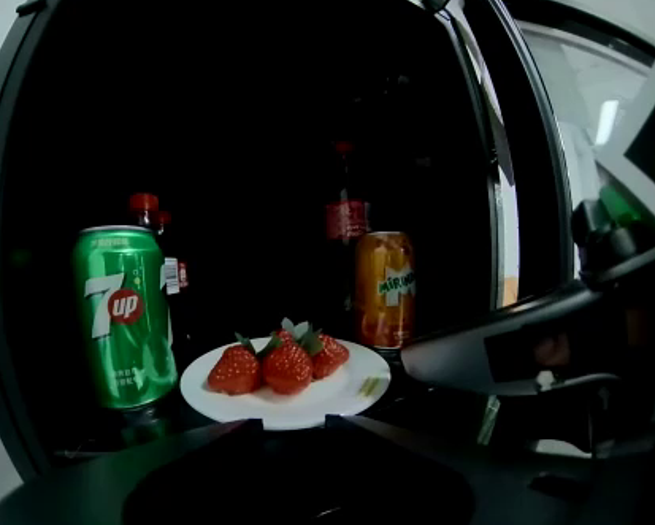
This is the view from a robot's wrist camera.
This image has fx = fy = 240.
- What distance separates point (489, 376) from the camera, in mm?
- 92 mm
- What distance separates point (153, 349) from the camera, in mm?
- 113 mm
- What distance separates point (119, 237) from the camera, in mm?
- 104 mm
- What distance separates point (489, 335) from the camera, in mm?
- 90 mm
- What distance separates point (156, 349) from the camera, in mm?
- 115 mm
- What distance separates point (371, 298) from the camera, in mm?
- 223 mm
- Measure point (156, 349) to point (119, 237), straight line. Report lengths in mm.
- 71 mm
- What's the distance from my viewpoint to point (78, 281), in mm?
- 86 mm
